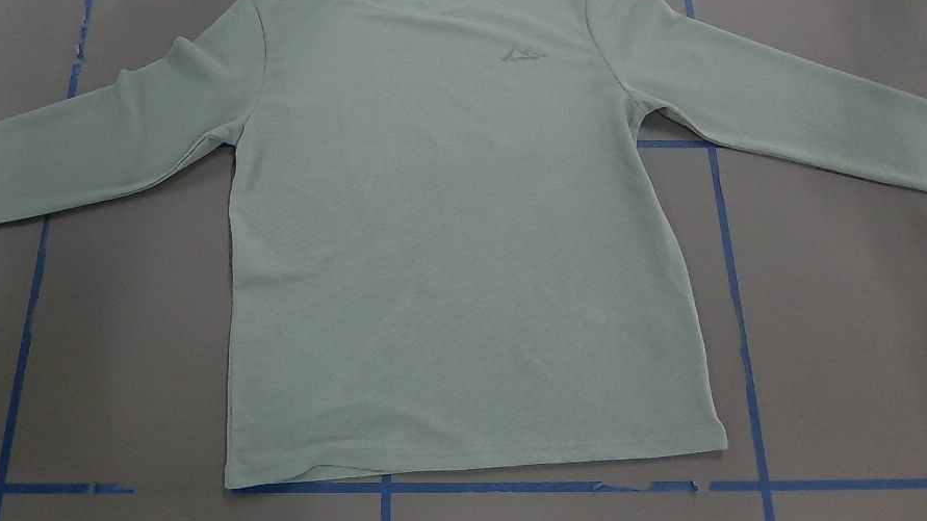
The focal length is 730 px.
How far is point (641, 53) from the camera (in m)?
0.94
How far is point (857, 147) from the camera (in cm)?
90.0
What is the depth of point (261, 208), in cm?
86.4
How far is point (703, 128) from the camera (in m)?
0.90
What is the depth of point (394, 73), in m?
0.93
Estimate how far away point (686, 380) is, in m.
0.79
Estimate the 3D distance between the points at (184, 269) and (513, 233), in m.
0.38
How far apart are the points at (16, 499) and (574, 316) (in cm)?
62.2
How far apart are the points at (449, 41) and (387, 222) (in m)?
0.27
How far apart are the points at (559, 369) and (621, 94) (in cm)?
35.6
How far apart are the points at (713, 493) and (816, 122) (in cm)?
47.9
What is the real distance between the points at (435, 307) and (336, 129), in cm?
25.6
